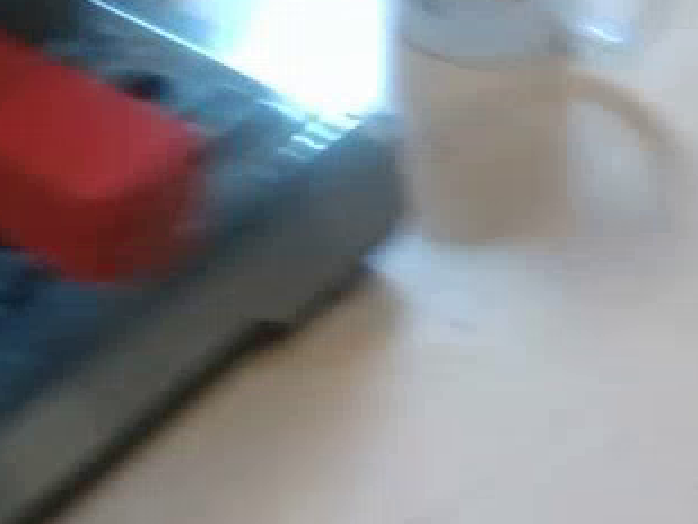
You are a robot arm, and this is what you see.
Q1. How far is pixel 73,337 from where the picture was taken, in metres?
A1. 0.355 metres

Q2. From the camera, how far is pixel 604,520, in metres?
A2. 0.378 metres

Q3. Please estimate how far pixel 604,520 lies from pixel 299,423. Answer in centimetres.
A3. 9.3 centimetres

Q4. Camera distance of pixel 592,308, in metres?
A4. 0.448 metres

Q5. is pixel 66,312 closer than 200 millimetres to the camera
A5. no

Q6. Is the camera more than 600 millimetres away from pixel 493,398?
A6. no

